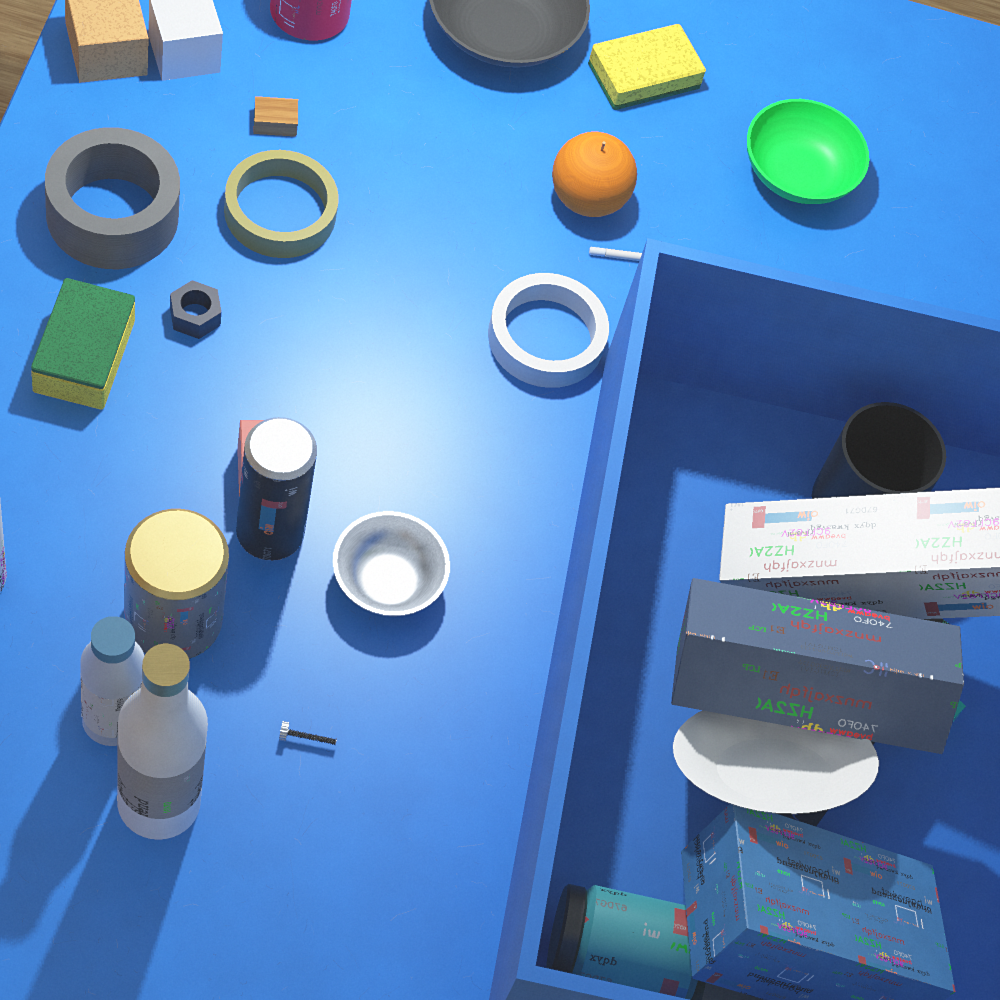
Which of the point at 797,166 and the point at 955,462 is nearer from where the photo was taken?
the point at 955,462

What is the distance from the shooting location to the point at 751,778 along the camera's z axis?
5.315 ft

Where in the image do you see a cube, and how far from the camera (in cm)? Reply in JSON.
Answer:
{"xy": [185, 37], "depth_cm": 195.3}

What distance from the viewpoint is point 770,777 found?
1622mm

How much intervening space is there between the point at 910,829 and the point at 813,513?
0.824ft

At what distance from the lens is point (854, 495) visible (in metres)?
1.81

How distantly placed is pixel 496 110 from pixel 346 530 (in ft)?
1.52

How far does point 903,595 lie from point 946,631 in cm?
6.2

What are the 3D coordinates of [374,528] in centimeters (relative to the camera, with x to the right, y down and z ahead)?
(-9.7, 2.2, 178.7)

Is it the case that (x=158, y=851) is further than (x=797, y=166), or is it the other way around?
(x=797, y=166)

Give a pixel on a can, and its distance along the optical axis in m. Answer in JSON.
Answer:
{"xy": [175, 580], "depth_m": 1.636}

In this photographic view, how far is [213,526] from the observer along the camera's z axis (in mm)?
1662

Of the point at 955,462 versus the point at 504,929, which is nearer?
the point at 504,929

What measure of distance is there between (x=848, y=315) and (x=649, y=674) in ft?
1.05

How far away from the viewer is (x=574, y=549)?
1.79 metres

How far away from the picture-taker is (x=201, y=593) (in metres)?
1.64

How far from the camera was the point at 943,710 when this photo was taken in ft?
5.32

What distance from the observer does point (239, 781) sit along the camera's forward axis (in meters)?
1.69

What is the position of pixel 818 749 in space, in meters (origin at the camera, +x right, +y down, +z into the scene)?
(0.229, 0.179, 1.652)
